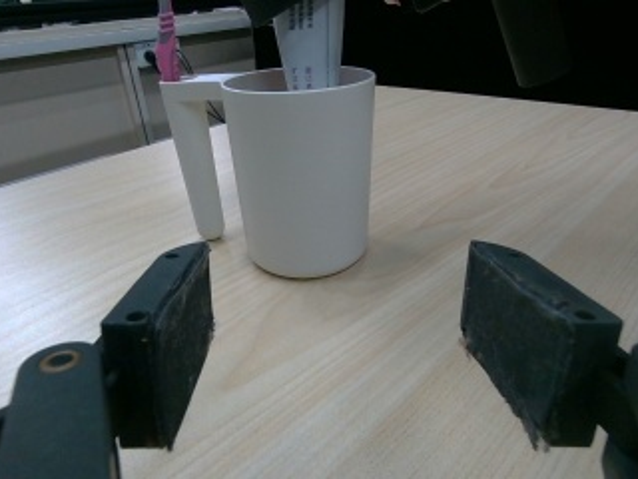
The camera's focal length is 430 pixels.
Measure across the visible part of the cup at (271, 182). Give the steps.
Real size ~ 11.2 cm
Endpoints: (266, 70), (276, 273)
Size in the image = sqrt((276 - 266)**2 + (273 - 70)**2) = 203 px
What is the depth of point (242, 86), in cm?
22.8
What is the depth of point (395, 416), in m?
0.155
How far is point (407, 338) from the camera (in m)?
0.189
